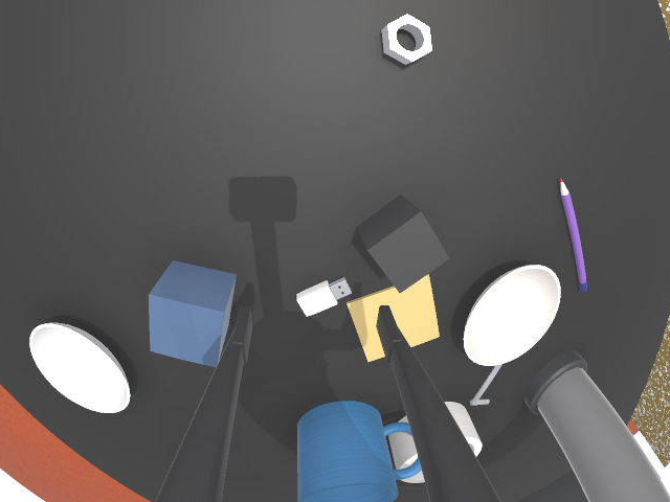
Estimate the camera's range to the bowl near x=512, y=315. Reply in plain English.
Answer: Around 25.8 cm.
Is the tile near x=406, y=312 farther from the camera than pixel x=400, y=134, or is it the other way around? Reply in plain English.
Answer: It would be the tile near x=406, y=312.
Please tell me the depth of pixel x=475, y=192 as seen from the camera. Reply in plain English.
Answer: The depth is 21.1 cm.
Could you estimate how far the nut near x=415, y=30 is from the camera? Reply in plain English.
Answer: It's 15.7 cm away.
How much distance lies between the block near x=402, y=243 and pixel x=109, y=433, point to point? Reply in plain English.
Answer: 40.4 cm
camera to the mug near x=348, y=455 distance pls
Reply in plain English.
Answer: The camera is 22.7 cm from the mug near x=348, y=455.
pixel x=237, y=236 further from lens than the cube near x=191, y=313
Reply YES or NO.
Answer: YES.
how far between the cube near x=191, y=313 and the bowl near x=512, y=315
Reply in plain English.
Answer: About 25.7 cm apart.
